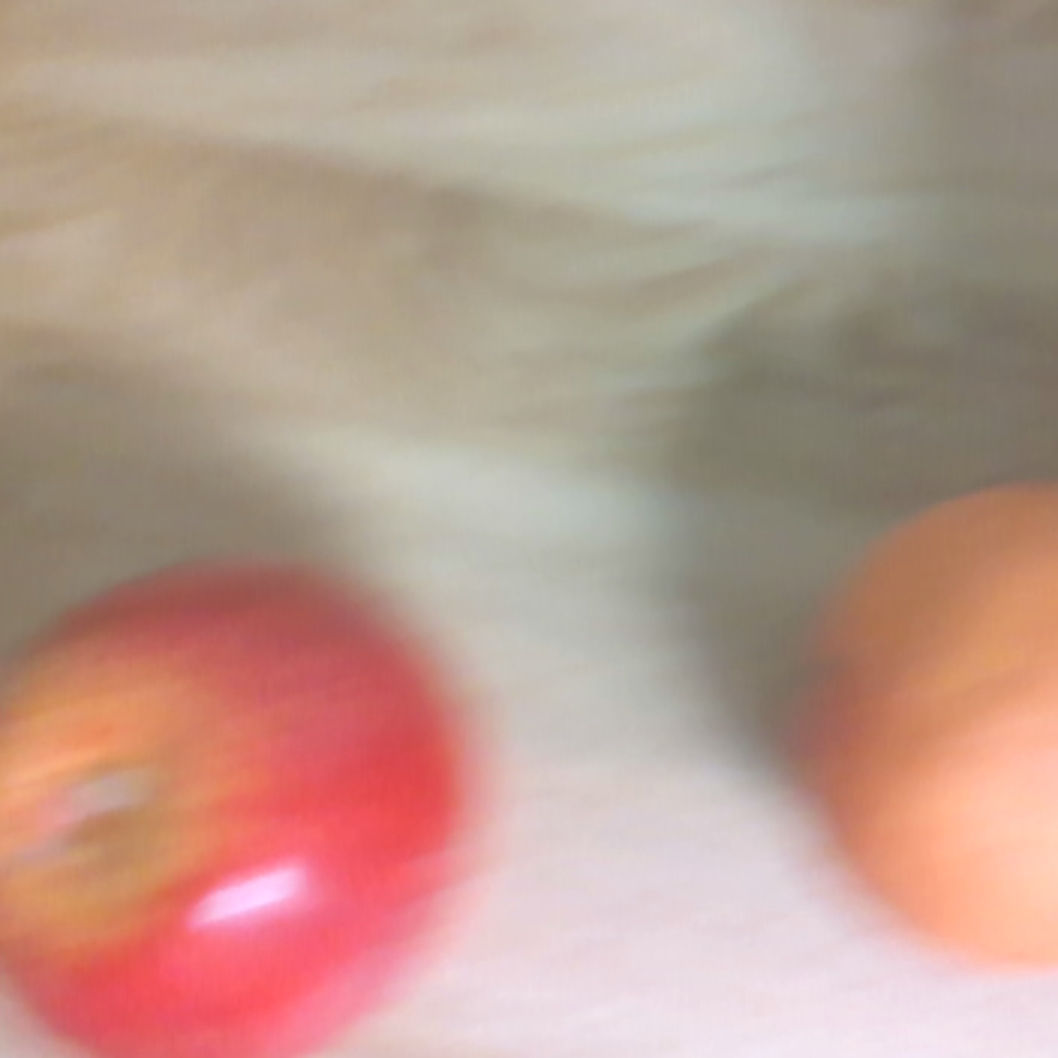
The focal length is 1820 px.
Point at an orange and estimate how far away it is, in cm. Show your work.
Position in the image: (1044, 722)
Endpoints: (1038, 485), (1038, 966)
Size in pixels = 966 - 485 = 481 px
Actual size ~ 7.4 cm
Distance = focal length * actual size / size in pixels = 1820 * 7.4 / 481 = 28.0 cm
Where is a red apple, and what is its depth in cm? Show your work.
Position in the image: (208, 813)
Endpoints: (11, 691), (415, 951)
Size in pixels = sqrt((415 - 11)**2 + (951 - 691)**2) = 480 px
Actual size ~ 7.2 cm
Distance = focal length * actual size / size in pixels = 1820 * 7.2 / 480 = 27.3 cm
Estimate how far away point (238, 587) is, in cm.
28.5
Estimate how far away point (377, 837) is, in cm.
27.1
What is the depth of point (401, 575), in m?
0.333
